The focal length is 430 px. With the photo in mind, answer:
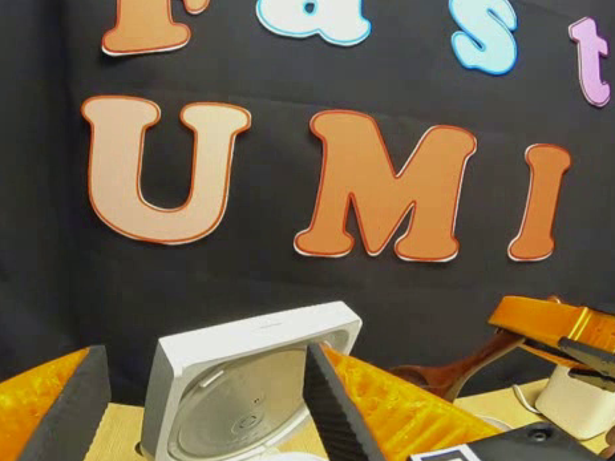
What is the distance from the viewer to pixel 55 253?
2.415ft

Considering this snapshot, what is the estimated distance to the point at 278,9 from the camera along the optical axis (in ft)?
2.355

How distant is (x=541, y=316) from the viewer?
0.813ft

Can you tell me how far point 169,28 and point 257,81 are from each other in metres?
0.207

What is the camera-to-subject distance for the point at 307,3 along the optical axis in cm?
72.7

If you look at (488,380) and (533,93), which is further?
(488,380)

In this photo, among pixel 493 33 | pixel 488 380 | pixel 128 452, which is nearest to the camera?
pixel 128 452

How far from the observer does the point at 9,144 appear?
2.140 ft

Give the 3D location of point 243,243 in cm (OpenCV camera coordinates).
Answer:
(-11.8, 2.9, 78.6)

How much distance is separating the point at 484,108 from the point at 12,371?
48.69 inches

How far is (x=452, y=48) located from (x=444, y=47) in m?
0.021

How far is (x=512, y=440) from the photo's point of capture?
0.084m

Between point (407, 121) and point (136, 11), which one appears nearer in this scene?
point (136, 11)

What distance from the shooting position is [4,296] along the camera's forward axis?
706mm

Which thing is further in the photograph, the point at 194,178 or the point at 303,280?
the point at 303,280

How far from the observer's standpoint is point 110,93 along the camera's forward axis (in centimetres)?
68.2

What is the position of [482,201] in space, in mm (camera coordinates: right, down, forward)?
(388, -60, 877)

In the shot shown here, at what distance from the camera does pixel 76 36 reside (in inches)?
25.24

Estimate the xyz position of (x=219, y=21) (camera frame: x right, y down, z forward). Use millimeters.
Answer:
(-149, -446, 700)

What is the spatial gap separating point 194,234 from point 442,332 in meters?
0.603

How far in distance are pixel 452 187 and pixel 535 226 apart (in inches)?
11.08

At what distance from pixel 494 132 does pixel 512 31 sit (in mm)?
297

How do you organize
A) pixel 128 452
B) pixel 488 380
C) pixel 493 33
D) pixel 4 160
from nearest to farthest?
pixel 128 452 → pixel 4 160 → pixel 493 33 → pixel 488 380
